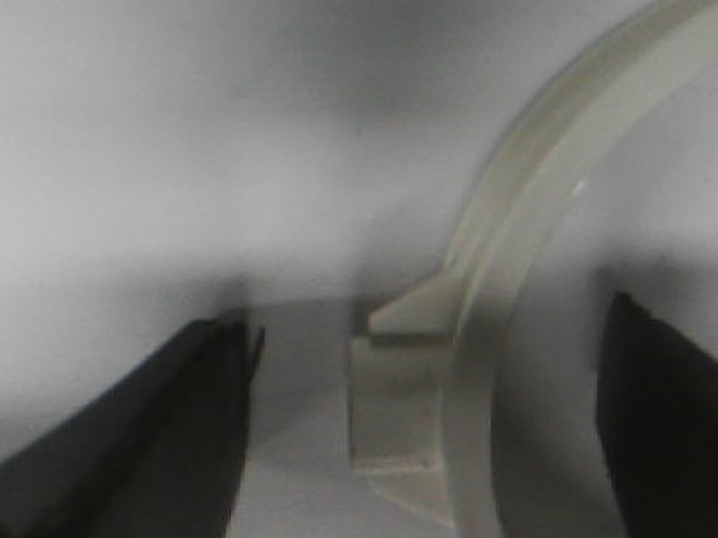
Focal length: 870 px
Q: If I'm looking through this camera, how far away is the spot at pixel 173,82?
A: 4 in
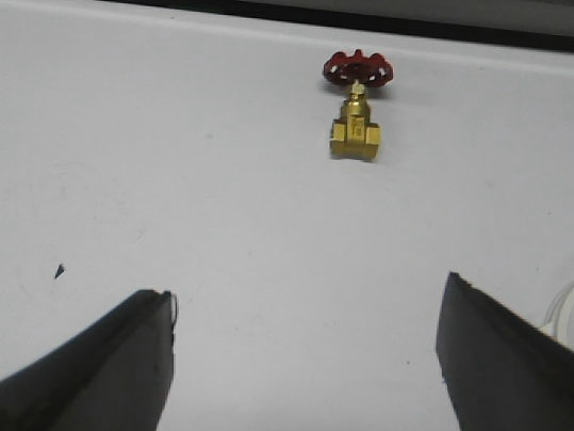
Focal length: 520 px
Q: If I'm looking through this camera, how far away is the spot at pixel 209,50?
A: 16 in
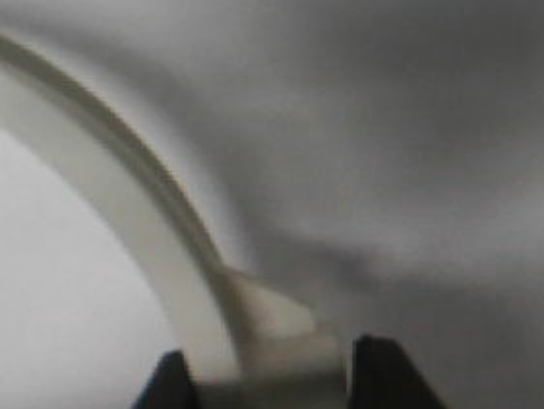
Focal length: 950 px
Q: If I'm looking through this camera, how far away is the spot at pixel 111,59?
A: 5 in
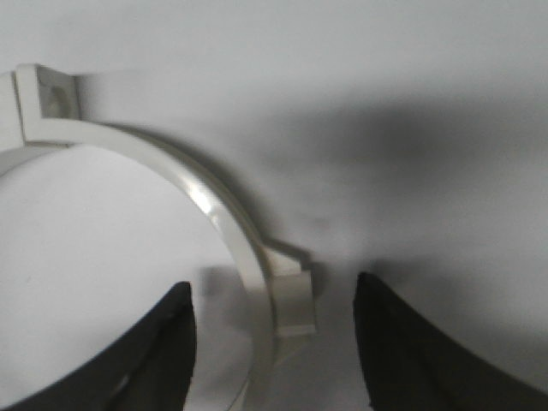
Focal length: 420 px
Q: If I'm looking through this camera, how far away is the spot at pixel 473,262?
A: 5 in
